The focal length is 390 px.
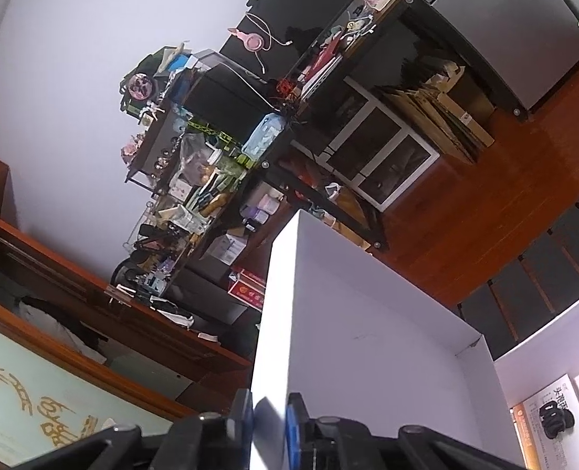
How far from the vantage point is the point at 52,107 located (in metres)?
2.050

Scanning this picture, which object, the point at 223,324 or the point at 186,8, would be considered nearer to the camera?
the point at 186,8

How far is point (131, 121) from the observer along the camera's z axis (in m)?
2.075

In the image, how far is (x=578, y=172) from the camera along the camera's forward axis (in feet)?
3.443

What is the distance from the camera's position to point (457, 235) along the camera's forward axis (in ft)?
4.770

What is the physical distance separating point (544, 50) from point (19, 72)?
9.166ft

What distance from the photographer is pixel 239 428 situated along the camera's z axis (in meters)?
0.092

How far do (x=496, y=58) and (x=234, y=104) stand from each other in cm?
110.7

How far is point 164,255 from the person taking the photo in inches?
90.45

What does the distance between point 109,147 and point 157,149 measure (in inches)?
12.45

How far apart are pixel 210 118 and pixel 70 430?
1595mm

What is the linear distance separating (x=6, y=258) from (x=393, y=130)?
2.835 meters

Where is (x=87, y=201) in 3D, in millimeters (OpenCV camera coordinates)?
(-1337, -275, 2374)

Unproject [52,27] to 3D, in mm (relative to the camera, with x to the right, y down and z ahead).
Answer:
(-1346, -1323, 1774)

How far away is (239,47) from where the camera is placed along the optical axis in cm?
176.2

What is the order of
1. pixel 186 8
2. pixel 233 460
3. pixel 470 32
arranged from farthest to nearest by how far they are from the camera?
pixel 186 8, pixel 470 32, pixel 233 460

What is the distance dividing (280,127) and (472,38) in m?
0.862

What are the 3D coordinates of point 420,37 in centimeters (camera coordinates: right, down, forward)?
(65.7, -102.9, 172.8)

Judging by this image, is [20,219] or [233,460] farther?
[20,219]

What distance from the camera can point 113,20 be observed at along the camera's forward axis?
177.0 cm

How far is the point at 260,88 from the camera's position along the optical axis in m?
1.787

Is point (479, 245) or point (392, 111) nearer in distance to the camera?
point (479, 245)

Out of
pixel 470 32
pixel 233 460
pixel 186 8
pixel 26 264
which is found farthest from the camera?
pixel 26 264
